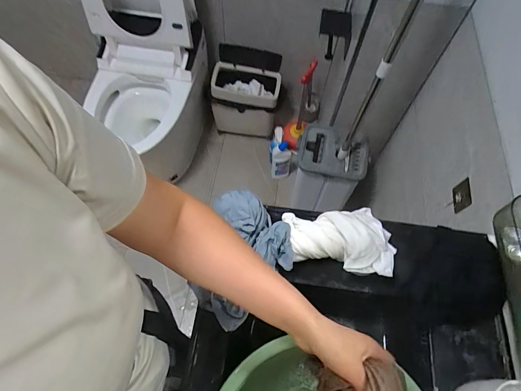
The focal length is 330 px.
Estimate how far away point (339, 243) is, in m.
0.52
